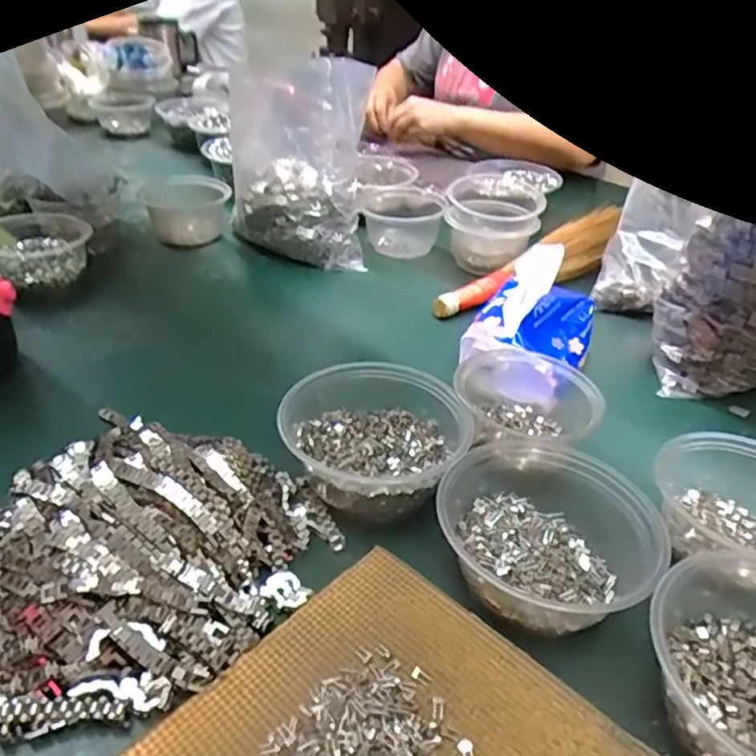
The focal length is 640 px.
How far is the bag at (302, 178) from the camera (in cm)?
79.1
